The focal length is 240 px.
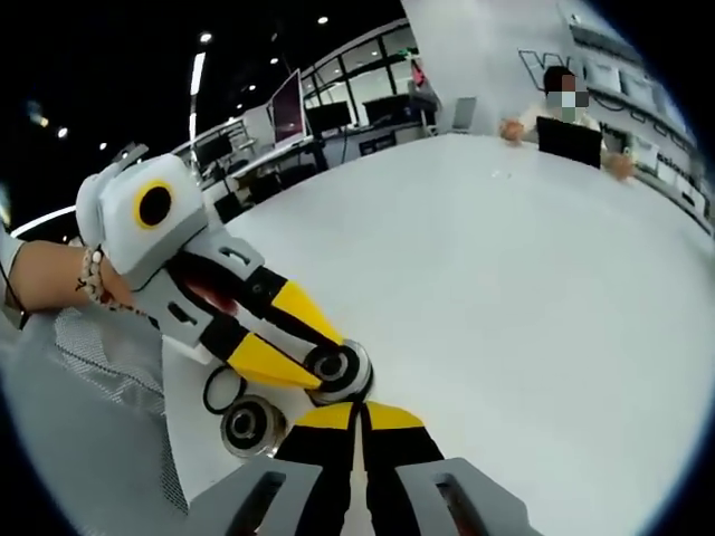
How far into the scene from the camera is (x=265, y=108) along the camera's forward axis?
11.964 feet

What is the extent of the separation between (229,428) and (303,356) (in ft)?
0.246

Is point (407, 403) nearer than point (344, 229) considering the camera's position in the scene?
Yes

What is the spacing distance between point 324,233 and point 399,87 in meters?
3.462

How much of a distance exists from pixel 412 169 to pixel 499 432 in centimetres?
50.0

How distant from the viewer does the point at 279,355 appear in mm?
114

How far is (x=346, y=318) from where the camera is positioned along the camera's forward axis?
182 millimetres

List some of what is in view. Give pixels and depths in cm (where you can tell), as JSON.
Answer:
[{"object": "wheel", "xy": [251, 427], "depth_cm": 10.7}, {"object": "ring", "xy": [225, 391]}]

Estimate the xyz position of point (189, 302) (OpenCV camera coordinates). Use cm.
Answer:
(-9.9, 0.9, 11.2)

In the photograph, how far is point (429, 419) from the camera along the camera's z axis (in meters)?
0.110

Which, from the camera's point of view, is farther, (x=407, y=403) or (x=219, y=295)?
(x=219, y=295)

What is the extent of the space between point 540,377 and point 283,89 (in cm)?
92.8

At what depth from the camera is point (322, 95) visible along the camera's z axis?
3.130 metres

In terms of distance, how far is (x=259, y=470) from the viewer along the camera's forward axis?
46 millimetres

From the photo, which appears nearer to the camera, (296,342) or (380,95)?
(296,342)

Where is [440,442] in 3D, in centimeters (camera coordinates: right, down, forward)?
(4.2, 8.1, 9.8)

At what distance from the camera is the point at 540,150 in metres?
0.502

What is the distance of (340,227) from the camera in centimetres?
30.8
